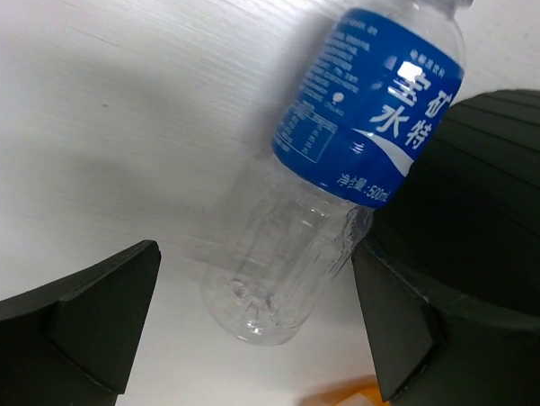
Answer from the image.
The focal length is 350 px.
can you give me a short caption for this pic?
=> a clear plastic bottle with a blue label lies on a pale surface between dark gripper fingers.
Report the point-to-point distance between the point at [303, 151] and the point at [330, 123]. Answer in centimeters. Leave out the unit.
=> 1.6
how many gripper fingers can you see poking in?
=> there are two gripper fingers.
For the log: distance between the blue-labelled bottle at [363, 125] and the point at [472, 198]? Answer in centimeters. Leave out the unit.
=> 6.4
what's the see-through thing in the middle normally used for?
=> holding a drink
